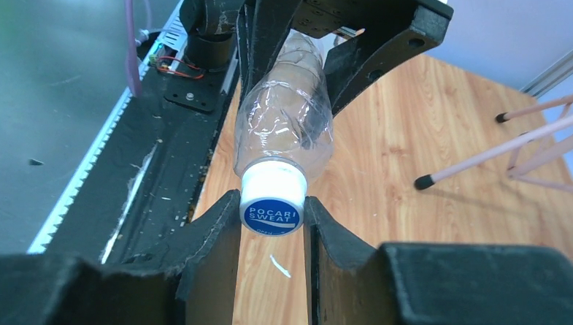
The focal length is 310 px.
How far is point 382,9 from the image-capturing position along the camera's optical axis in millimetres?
157

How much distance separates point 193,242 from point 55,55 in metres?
0.464

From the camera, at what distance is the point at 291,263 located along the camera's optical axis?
0.368 metres

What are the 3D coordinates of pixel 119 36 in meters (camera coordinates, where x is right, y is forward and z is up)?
(-0.252, 0.468, 0.190)

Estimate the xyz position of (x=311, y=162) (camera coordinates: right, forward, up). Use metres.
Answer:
(0.013, 0.161, 0.000)

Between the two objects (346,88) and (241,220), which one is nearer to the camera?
(241,220)

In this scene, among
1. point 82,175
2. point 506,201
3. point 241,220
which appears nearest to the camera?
point 241,220

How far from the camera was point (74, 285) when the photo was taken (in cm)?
3.9

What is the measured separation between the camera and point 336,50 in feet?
0.711

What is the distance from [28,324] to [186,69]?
0.481 m

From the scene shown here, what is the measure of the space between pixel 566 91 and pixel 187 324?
3.217 feet

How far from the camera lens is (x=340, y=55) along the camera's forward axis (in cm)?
20.6

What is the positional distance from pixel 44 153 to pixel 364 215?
1.306 ft

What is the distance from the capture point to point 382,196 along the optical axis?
0.464 meters

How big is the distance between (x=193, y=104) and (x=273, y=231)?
13.43 inches

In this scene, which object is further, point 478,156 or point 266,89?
point 478,156

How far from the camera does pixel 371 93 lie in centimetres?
58.6

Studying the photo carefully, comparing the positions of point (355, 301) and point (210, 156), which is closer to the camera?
point (355, 301)

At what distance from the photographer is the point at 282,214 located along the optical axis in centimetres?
13.5

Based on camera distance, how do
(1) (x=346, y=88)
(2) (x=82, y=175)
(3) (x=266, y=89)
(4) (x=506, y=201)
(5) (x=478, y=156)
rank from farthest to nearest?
1. (4) (x=506, y=201)
2. (5) (x=478, y=156)
3. (2) (x=82, y=175)
4. (1) (x=346, y=88)
5. (3) (x=266, y=89)

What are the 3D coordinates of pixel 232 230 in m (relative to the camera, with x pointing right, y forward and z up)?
(-0.021, 0.123, -0.027)

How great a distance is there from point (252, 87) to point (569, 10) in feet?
2.641

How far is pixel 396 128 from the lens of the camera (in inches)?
21.94
